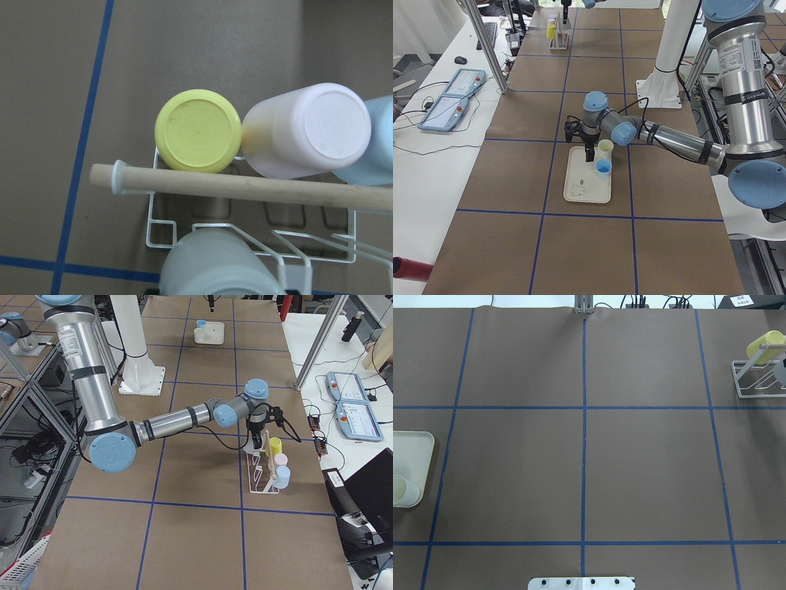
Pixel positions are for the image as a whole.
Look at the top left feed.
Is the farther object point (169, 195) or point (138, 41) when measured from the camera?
point (138, 41)

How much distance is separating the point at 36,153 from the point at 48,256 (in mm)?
120

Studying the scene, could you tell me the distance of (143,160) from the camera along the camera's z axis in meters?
0.338

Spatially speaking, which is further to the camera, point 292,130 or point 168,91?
point 168,91

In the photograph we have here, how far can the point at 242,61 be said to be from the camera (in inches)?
14.26

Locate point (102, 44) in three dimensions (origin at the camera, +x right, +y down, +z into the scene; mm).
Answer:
(-122, -130, 364)

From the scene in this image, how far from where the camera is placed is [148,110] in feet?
1.147

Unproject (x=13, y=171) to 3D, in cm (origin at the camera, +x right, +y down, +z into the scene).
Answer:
(-21.7, 2.9, 33.5)

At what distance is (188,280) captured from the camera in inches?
4.76

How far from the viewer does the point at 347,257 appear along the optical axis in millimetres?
320

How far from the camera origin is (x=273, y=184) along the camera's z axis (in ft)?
0.531

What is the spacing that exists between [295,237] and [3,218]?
1.103ft

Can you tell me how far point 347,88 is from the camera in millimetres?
190

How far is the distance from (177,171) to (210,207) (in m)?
0.174

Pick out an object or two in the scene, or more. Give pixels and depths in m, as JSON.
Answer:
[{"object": "wooden peg", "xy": [246, 188], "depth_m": 0.161}, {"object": "light-blue cup", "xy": [378, 148], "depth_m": 0.188}, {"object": "pink cup", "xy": [307, 132], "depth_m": 0.181}, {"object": "grey cup", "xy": [215, 270], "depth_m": 0.122}, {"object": "yellow cup", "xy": [198, 130], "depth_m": 0.183}]

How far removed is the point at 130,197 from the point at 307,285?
21.8cm

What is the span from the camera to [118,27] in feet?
1.209
